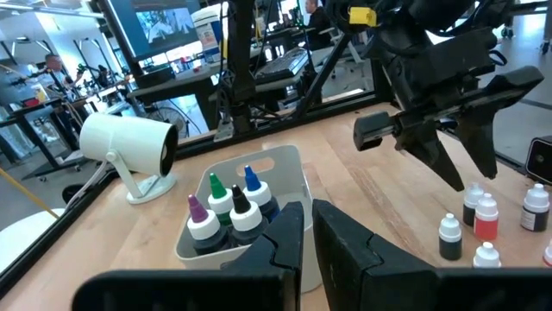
Question: Would the gripper have to move left or right to meet the white ribbed cap located at [487, 256]?
Answer: Right

Question: Quick one: in the hand's frame, is the white ribbed cap located at [487, 256] up or down from the tool line, and how far?
Answer: 8.8 cm down

